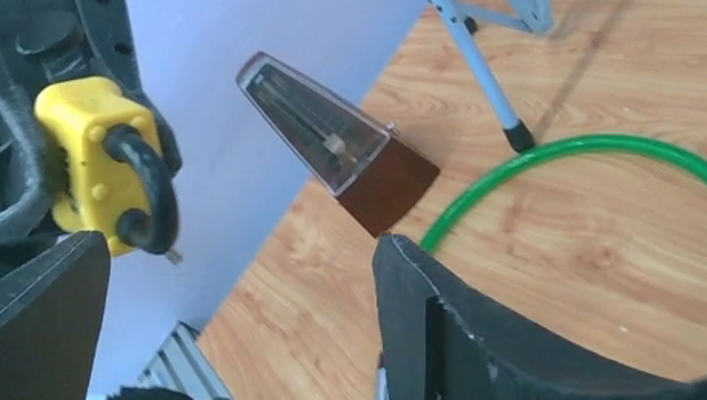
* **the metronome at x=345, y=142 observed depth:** 61.8 cm
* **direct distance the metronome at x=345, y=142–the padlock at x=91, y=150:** 45.2 cm
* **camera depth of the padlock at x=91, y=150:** 17.3 cm
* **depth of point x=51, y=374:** 10.6 cm
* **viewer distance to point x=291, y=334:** 67.4 cm
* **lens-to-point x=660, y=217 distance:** 47.0 cm
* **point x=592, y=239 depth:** 49.7 cm
